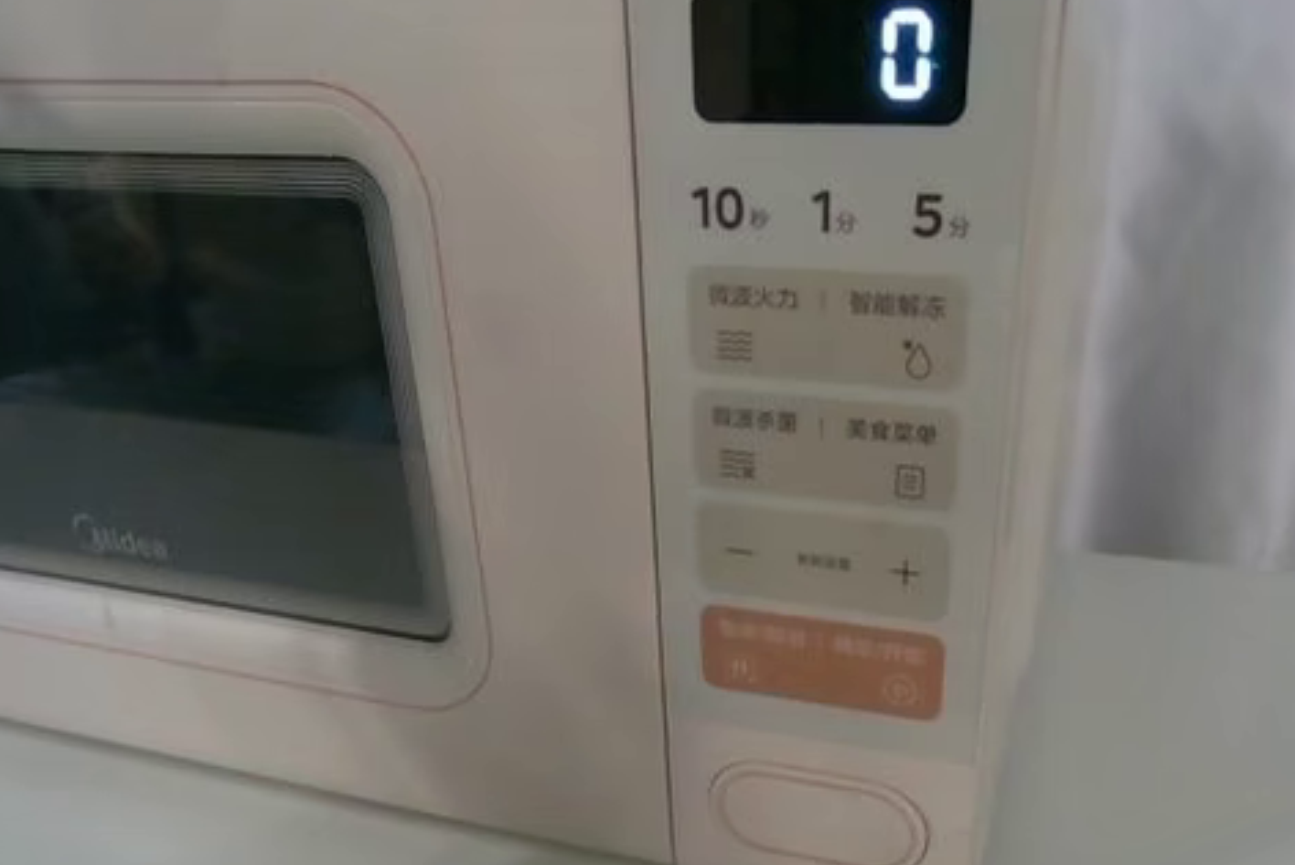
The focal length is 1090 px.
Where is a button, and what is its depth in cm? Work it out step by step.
Position in the image: (824, 822)
Opposite edges: (709, 793), (929, 839)
Apparent size = √((929 - 709)² + (839 - 793)²) = 225 px
Real size ≈ 5.8 cm
Depth = focal length × real size / apparent size = 1090 × 5.8 / 225 = 28.1 cm
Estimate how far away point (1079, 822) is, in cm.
33.8
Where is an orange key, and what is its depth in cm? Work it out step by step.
Position in the image: (824, 663)
Opposite edges: (704, 645), (943, 680)
Apparent size = √((943 - 704)² + (680 - 645)²) = 242 px
Real size ≈ 5.7 cm
Depth = focal length × real size / apparent size = 1090 × 5.7 / 242 = 25.7 cm
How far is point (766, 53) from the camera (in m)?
0.199
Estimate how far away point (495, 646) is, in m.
0.284
